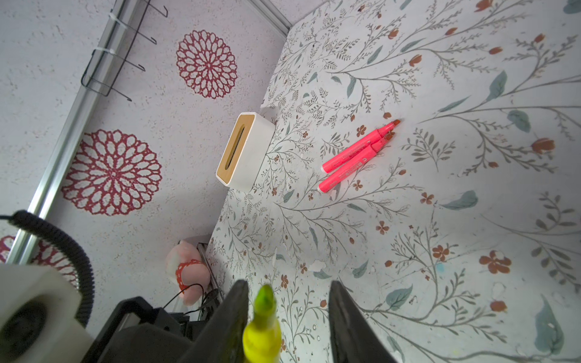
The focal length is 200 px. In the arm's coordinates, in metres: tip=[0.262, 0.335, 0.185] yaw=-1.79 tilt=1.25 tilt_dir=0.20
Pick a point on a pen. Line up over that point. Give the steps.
Pen: pixel (374, 136)
Where the gripper would land: (427, 303)
Offset right in the image ≈ 0.006 m (as if seen from straight overhead; perspective puts the point's pixel left of the landing spot)
Offset up in the image ≈ 0.175 m
Image right, in the arm's axes = (cos(yaw), sin(yaw)) = (cos(-1.79), sin(-1.79)) = (-0.217, -0.976)
Image up, in the arm's axes = (-sin(yaw), cos(yaw)) = (0.976, -0.217)
Move = offset right × image right + offset up × image up = 0.006 × (-0.217, -0.976) + 0.175 × (0.976, -0.217) = (0.169, -0.044) m
Target = tip + move = (0.262, 0.335) + (0.169, -0.044) = (0.431, 0.291) m
Length of the move = √(0.169² + (-0.044)²) = 0.175 m
Lined up already (within 0.02 m)? 0.175 ≥ 0.02, so no
